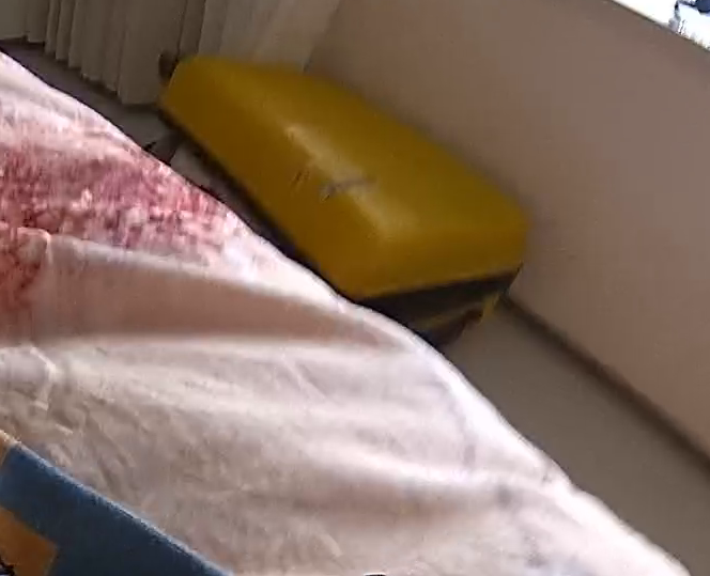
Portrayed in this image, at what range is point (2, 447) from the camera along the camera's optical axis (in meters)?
0.159

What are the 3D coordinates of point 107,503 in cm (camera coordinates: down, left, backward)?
(4.4, 5.0, -15.3)

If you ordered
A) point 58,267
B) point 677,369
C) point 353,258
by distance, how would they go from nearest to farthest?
point 58,267 < point 353,258 < point 677,369

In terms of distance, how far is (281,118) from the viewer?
133.0cm

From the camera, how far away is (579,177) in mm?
1362

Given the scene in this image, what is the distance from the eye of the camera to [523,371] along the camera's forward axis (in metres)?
1.423

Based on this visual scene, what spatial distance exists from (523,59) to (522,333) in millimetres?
506

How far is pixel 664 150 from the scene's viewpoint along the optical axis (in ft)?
4.106

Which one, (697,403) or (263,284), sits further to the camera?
(697,403)

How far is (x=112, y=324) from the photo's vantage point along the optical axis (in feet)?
0.683

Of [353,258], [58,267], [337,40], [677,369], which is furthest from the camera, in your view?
[337,40]

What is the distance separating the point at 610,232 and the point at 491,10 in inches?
17.24

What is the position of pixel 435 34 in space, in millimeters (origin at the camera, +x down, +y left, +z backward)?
(-474, -164, -1447)

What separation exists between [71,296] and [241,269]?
2.10 inches

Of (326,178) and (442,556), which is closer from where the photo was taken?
(442,556)

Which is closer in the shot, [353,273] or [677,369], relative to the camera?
[353,273]

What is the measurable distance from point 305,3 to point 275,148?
0.407m

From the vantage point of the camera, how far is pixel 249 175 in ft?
4.341

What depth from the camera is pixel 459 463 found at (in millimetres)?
204

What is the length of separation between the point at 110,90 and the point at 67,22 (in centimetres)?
26.3

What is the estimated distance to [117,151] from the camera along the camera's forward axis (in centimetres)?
28.5

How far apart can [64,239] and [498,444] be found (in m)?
0.135

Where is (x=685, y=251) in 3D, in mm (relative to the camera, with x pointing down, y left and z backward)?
(-75, -562, -1270)
